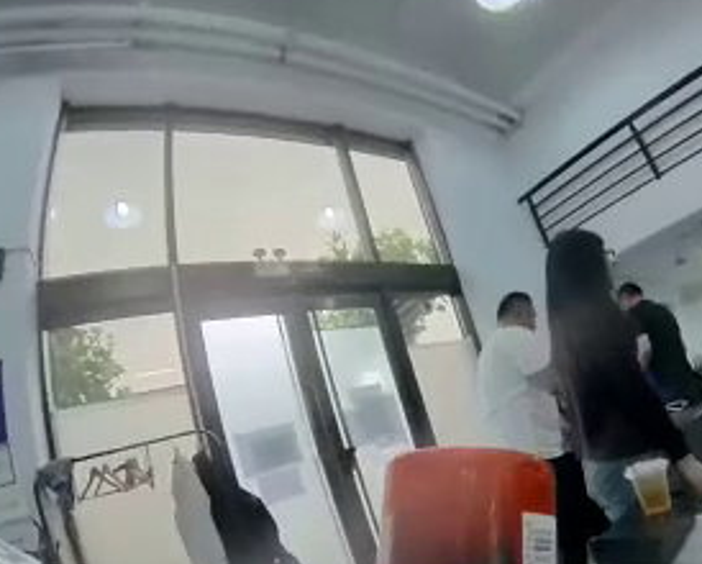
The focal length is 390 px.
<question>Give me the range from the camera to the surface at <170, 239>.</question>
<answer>It's roughly 3.08 meters from the lens.</answer>
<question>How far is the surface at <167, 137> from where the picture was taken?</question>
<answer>Somewhere near 3.58 meters.</answer>
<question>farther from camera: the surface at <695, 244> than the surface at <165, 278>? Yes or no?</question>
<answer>yes</answer>
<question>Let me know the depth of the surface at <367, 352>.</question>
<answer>The depth is 3.30 meters.</answer>
